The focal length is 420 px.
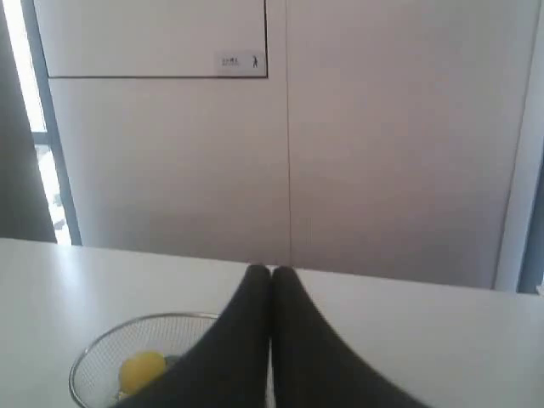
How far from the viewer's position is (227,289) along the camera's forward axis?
841 mm

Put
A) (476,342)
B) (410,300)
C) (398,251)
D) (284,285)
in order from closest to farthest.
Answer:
1. (284,285)
2. (476,342)
3. (410,300)
4. (398,251)

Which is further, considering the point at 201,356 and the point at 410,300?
the point at 410,300

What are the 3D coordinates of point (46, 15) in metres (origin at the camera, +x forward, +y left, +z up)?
(1.233, 0.655, 0.494)

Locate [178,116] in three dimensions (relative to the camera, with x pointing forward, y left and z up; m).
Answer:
(1.218, 0.268, 0.199)

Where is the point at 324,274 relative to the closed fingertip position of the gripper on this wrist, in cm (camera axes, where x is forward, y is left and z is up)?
(74.7, -11.0, -15.2)

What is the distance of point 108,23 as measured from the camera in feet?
3.900

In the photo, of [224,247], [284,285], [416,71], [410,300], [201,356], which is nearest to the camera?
[201,356]

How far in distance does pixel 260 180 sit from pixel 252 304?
3.689ft

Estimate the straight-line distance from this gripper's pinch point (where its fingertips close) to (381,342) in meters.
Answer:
0.613

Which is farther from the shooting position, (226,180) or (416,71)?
(226,180)

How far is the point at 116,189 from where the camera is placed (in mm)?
1375

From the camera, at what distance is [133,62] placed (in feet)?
3.959

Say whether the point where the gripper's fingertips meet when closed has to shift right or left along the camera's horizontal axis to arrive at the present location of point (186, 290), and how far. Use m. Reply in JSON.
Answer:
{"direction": "left", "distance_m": 0.170}

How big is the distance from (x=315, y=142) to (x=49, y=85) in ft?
2.747

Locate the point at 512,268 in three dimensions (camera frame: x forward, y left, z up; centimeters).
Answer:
(107.5, -61.4, -21.1)

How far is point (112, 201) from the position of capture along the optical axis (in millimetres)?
1396

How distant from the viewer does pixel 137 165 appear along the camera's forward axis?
1.318 meters

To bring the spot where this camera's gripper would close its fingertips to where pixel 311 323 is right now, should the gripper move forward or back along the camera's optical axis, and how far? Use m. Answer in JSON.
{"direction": "back", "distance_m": 0.035}

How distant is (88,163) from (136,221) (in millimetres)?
241

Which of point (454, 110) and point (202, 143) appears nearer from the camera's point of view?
point (454, 110)

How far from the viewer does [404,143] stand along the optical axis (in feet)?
3.481

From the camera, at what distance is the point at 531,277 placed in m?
1.041

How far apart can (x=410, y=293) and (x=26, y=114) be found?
1182 mm

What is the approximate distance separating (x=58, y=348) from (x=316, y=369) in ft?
2.545

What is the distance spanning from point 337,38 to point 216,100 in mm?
367

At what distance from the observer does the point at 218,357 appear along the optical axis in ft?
0.236
